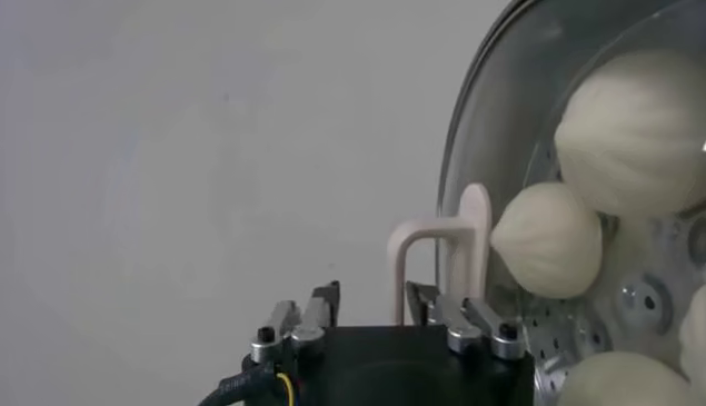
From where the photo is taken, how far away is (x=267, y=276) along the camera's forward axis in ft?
1.65

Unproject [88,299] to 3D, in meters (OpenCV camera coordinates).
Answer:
(-0.366, 0.133, 0.502)

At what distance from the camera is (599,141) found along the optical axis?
15.8cm

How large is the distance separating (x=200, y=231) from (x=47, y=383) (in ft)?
1.02

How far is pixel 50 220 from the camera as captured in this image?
489 millimetres

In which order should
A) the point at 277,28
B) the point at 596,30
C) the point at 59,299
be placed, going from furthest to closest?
the point at 59,299
the point at 277,28
the point at 596,30

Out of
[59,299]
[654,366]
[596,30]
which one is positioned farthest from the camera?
[59,299]

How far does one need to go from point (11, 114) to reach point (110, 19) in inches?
7.03

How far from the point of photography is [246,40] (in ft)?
1.52

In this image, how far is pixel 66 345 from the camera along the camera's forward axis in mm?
508

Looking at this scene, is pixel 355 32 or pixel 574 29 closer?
pixel 574 29

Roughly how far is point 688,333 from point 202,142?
48.9 centimetres

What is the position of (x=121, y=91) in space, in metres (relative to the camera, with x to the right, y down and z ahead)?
(-0.297, -0.143, 0.470)

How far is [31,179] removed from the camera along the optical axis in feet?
1.58

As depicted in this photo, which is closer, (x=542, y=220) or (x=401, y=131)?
(x=542, y=220)

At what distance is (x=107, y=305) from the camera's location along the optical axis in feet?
1.65

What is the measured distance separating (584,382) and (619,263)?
0.07 metres

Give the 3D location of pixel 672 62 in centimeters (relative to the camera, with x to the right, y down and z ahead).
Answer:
(13.8, -6.0, 15.5)

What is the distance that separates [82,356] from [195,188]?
0.953 feet

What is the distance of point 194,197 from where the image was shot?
0.49 meters

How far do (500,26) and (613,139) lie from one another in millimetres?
88

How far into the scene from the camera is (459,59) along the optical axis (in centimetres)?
47.5

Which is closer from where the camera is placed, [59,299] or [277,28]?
[277,28]
